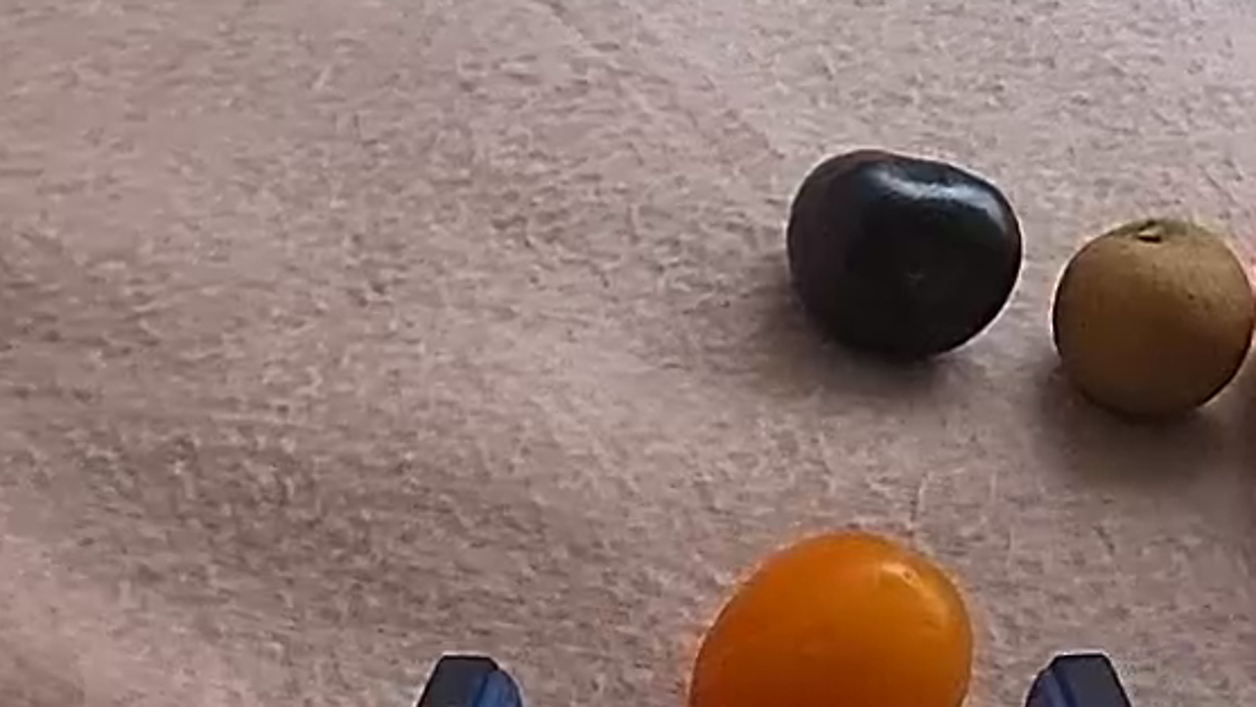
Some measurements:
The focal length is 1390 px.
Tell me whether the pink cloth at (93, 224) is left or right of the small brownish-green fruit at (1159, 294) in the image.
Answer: left
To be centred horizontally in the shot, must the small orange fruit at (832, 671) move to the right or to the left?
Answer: left
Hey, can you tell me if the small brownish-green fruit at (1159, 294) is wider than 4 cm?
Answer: No.
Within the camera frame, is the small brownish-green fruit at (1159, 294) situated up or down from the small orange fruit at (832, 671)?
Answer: up
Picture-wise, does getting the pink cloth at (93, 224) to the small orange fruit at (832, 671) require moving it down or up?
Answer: down
